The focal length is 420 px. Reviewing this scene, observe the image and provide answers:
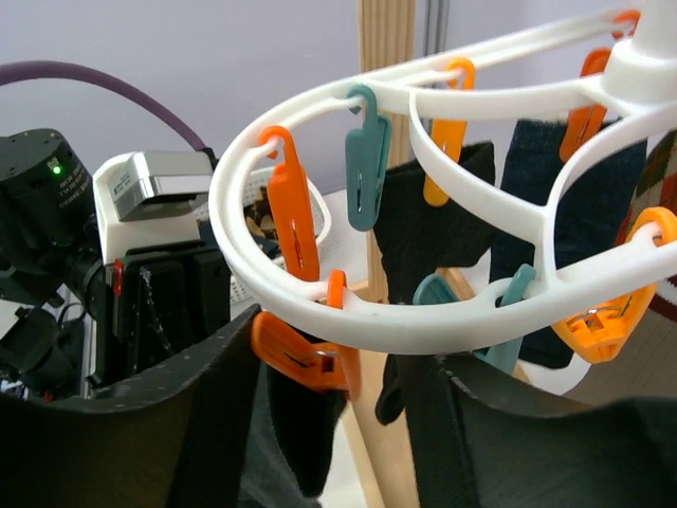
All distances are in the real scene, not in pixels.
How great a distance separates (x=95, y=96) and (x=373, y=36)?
1.729 feet

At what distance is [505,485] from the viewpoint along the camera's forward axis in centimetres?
6.2

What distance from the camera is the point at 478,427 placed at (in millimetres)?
68

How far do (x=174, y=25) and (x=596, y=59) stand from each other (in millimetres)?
629

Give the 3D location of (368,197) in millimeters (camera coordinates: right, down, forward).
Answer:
(14, -29, 197)

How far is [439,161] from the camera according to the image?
12.3cm

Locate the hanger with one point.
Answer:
(423, 308)

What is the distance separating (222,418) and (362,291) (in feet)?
1.771

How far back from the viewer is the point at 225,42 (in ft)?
2.174

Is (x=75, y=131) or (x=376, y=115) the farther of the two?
(x=75, y=131)

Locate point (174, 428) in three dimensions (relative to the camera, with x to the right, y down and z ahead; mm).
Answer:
(-27, 28, 67)

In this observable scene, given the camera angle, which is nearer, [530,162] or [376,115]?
[376,115]

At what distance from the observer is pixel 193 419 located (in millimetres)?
76

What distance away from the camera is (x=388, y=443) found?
0.522m

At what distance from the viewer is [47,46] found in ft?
1.931

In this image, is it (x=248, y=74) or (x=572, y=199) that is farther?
(x=248, y=74)

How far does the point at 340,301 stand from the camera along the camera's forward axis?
0.101 metres

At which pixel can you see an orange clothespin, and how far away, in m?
(302,360), 0.141 m

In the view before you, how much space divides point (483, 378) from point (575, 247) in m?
0.217
